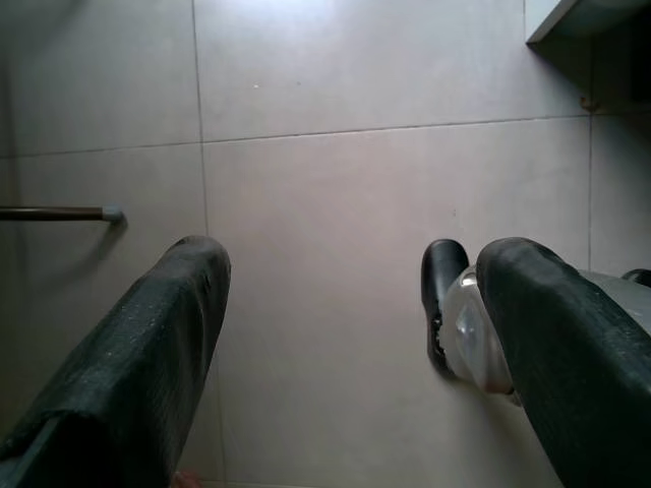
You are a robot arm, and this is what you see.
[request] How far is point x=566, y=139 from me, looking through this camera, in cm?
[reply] Roughly 58.4 cm.
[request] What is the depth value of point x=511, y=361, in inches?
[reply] Roughly 3.5 in.
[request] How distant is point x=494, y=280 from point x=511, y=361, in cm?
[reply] Roughly 1.8 cm.
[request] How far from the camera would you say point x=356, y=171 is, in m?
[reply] Roughly 0.628 m.
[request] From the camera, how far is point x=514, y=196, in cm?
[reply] Roughly 60.0 cm.
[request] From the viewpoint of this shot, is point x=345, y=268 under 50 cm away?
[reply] No.
